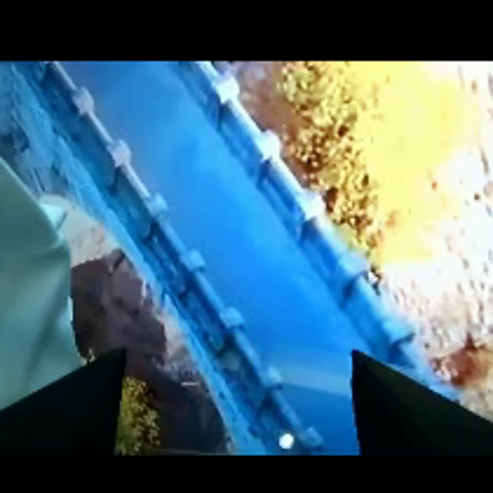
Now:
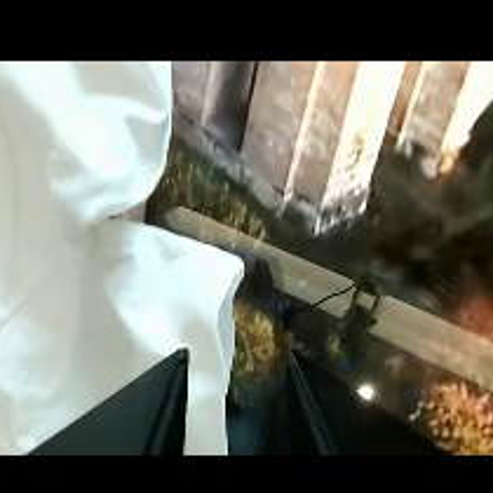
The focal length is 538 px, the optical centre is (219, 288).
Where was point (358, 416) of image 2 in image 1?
on the gripper
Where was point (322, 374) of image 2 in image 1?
on the gripper
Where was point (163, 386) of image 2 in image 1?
on the gripper
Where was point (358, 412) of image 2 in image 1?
on the gripper
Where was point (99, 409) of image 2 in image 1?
on the gripper
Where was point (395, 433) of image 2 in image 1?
on the gripper
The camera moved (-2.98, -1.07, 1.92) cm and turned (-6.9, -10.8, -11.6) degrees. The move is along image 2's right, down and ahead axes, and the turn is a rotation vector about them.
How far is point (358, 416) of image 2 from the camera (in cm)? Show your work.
Same point in image 1: it moves with the camera, so can't triangulate
Depth ~ 14.6 cm
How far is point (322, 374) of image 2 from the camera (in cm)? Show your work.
Same point in image 1: it moves with the camera, so can't triangulate
Depth ~ 17.8 cm
